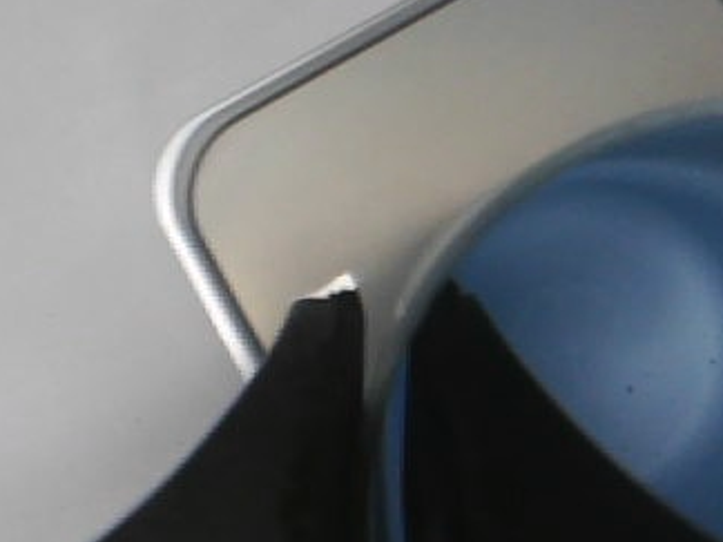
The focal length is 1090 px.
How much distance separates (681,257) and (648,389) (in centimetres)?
2.3

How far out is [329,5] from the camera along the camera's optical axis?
0.929 ft

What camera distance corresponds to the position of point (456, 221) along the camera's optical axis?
0.24 metres

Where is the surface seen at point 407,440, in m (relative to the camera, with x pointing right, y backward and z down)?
(0.004, -0.106, 0.016)

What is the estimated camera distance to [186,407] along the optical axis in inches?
10.92

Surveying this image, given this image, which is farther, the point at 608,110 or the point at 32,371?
the point at 32,371

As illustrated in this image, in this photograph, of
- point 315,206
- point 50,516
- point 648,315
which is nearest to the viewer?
point 648,315

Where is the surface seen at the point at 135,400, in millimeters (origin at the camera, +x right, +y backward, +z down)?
(-55, -277, 31)

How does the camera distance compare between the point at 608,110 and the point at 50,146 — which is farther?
the point at 50,146

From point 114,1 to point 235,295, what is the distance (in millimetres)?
92

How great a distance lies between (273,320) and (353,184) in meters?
0.04

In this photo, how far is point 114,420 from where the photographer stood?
276 millimetres

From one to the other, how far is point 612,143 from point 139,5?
0.15 m

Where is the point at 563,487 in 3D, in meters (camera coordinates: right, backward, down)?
(0.015, -0.082, 0.015)

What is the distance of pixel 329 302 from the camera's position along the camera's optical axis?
0.13m

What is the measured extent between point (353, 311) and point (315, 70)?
134 mm

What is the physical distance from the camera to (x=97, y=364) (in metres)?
0.28

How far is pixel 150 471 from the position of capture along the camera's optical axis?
0.28 m

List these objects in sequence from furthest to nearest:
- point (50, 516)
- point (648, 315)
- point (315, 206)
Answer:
point (50, 516), point (315, 206), point (648, 315)

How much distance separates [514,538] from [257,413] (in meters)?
0.03

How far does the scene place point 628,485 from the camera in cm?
8.2

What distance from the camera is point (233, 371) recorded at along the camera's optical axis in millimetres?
278

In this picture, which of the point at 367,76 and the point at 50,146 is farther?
the point at 50,146
